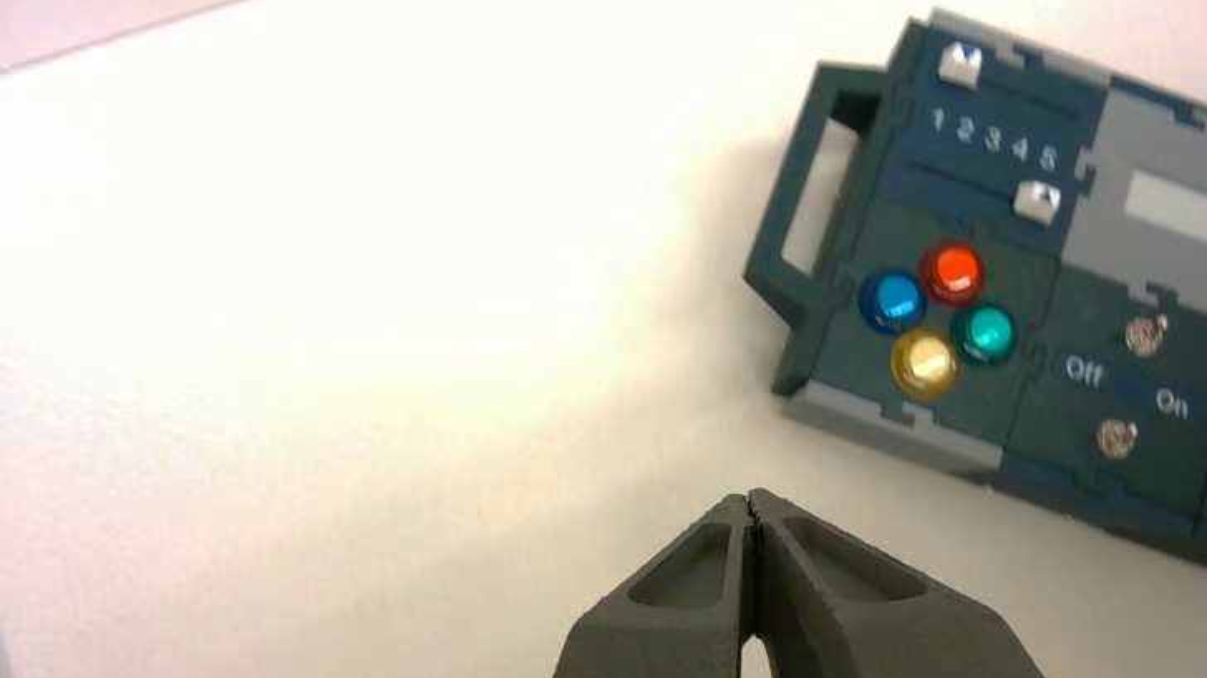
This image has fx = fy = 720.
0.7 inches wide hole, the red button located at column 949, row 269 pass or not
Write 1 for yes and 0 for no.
0
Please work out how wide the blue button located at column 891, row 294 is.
That'd be about 1.2 inches.
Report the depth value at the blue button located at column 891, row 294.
Estimated at 13.3 inches.
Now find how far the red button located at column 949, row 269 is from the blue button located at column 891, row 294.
Best guess: 1.2 inches.
